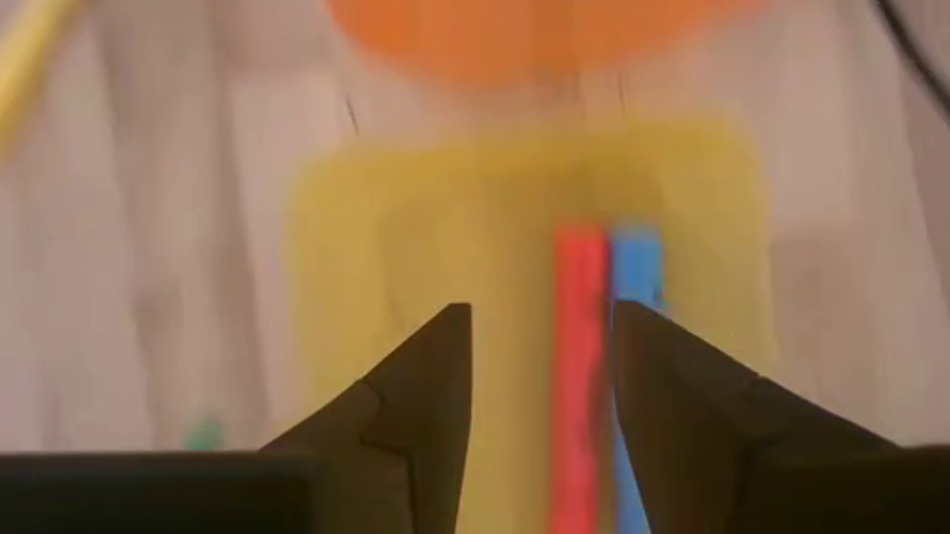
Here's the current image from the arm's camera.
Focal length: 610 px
the red marker at [578, 373] depth along approach from the fingertips: 3.2 inches
the blue marker at [637, 287] lateral offset from the fingertips: right by 1.6 inches
pre-approach TCP alignment for the red marker at [578, 373]: right by 0.8 inches; down by 2.6 inches
